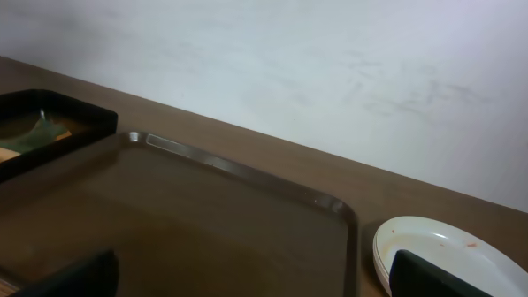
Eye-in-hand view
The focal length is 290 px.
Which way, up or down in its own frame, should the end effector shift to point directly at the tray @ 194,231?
down
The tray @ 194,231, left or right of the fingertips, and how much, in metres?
0.073 m to the left
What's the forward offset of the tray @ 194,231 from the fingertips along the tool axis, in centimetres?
20.6 cm
